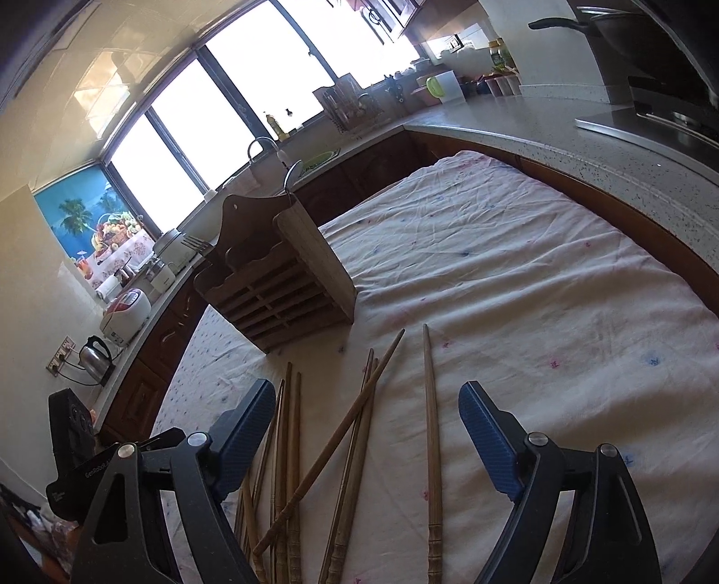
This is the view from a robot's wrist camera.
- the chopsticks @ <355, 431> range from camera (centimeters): 20
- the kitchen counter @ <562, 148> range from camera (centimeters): 23
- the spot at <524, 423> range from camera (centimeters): 14
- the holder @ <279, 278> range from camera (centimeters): 27
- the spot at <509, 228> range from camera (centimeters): 27
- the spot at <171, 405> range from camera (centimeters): 41
